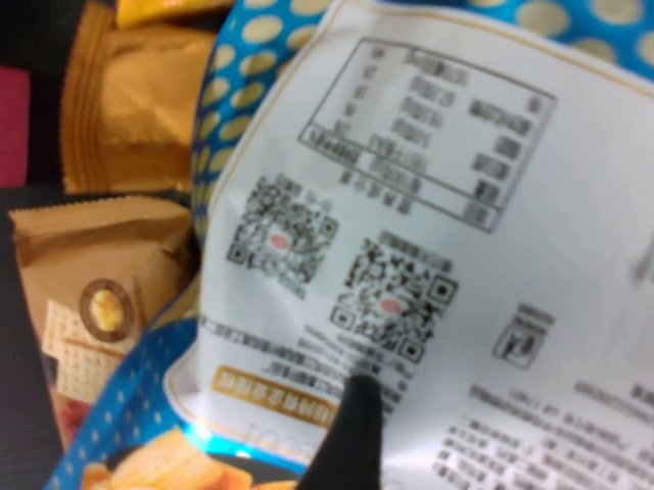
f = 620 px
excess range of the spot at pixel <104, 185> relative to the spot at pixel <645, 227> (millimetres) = 80
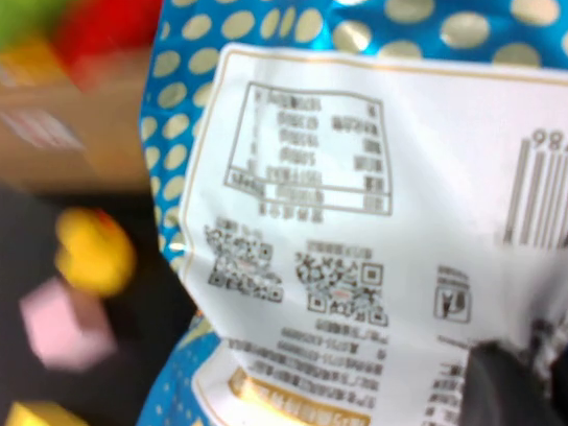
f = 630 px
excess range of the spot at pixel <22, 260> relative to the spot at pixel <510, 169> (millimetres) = 403
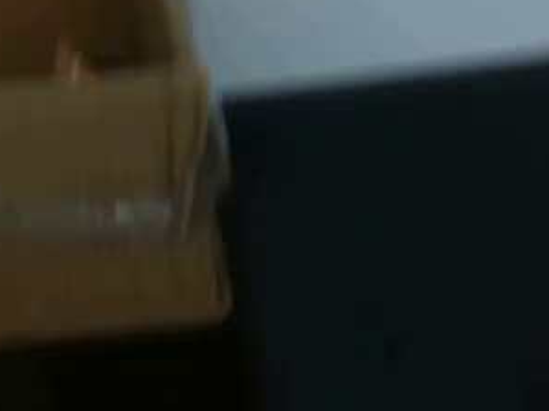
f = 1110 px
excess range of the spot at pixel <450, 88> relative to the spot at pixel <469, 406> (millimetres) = 160
